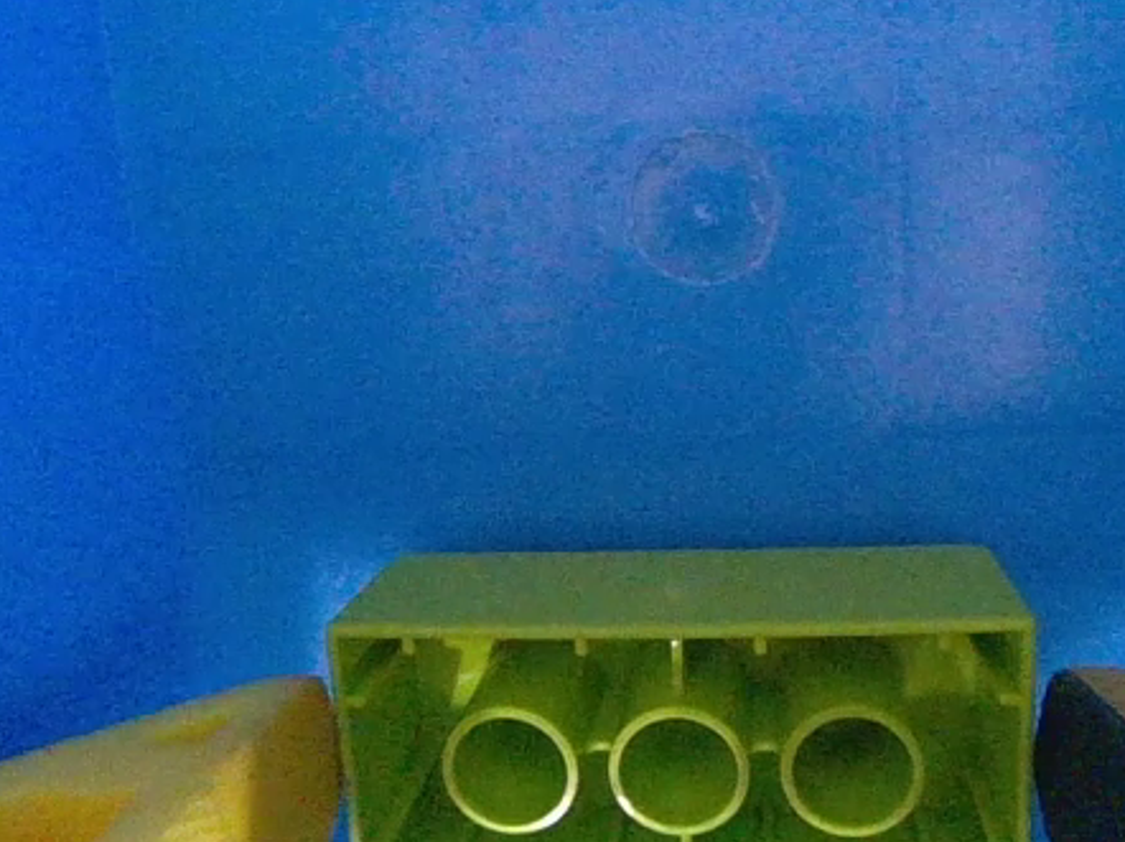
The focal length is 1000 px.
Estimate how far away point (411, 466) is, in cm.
11.3
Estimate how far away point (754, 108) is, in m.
0.105
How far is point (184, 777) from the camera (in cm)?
7.0
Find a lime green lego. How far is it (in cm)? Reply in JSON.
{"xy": [772, 741], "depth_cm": 9.4}
